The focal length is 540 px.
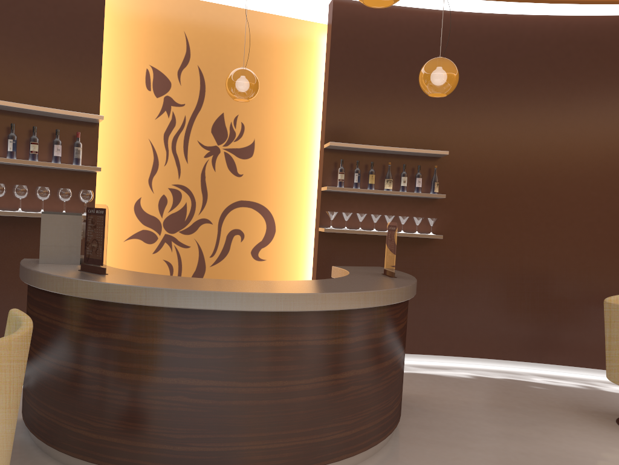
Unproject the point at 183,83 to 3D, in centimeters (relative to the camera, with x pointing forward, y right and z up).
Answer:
(584, -137, 162)

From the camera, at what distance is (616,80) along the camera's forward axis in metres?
5.58

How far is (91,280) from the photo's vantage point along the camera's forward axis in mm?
2894

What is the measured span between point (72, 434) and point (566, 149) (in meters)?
5.25

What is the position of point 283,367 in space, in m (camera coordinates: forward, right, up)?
(2.95, -0.14, -0.74)

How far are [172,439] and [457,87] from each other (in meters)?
4.56

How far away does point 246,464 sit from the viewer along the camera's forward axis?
114 inches

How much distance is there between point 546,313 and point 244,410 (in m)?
4.06

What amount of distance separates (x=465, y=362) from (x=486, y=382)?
2.20ft

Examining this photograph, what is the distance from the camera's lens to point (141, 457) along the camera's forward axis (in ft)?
9.44

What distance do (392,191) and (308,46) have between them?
203 cm

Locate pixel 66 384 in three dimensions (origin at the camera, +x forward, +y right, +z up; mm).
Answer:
(3043, -1381, -860)

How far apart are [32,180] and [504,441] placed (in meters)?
4.31

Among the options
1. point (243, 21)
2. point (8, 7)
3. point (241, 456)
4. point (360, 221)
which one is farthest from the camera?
point (243, 21)

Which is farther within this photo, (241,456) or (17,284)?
(17,284)

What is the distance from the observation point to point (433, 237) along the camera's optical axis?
5537 millimetres

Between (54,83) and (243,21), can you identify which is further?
(243,21)

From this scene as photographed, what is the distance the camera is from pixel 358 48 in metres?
5.63

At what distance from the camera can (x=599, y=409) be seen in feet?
15.3

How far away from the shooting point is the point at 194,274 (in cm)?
597

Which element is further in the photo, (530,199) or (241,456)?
(530,199)

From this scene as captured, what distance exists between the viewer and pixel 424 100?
18.8 ft

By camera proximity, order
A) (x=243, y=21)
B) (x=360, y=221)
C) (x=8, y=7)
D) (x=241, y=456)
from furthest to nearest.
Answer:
1. (x=243, y=21)
2. (x=360, y=221)
3. (x=8, y=7)
4. (x=241, y=456)
